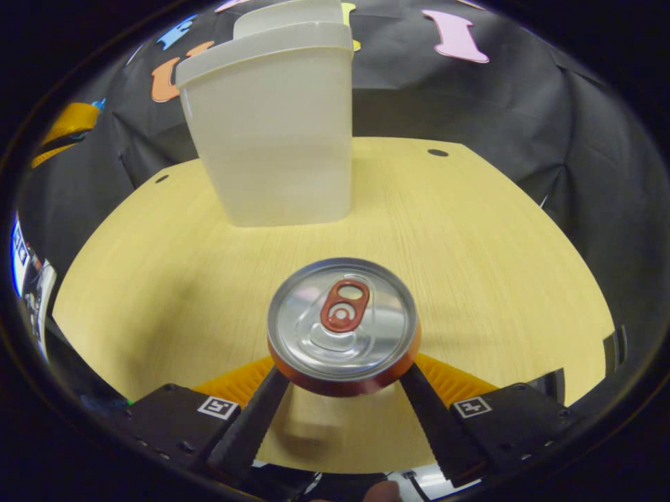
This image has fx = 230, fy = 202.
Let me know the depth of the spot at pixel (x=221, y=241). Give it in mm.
It's about 282 mm away.
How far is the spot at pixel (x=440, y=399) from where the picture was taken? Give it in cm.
The spot at pixel (x=440, y=399) sits about 7.4 cm away.
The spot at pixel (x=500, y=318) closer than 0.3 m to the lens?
Yep.
